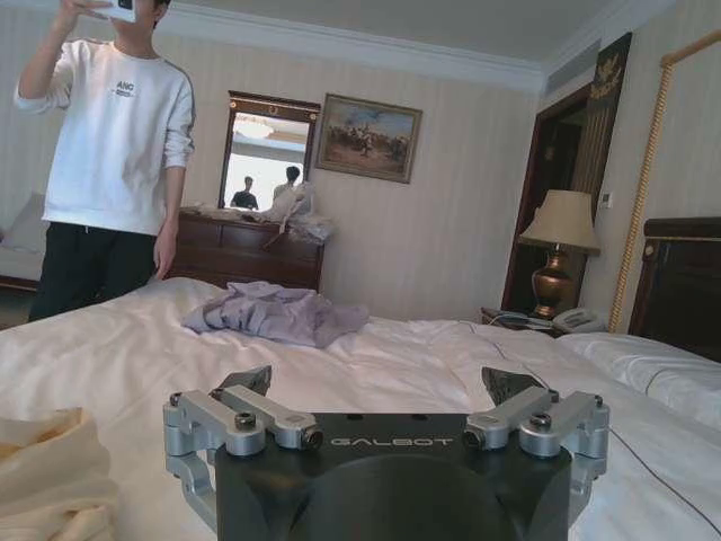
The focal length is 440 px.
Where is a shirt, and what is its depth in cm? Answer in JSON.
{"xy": [128, 104], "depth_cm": 146.5}
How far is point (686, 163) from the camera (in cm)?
190.0
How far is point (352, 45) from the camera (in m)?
3.55
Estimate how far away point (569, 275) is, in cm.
247.2
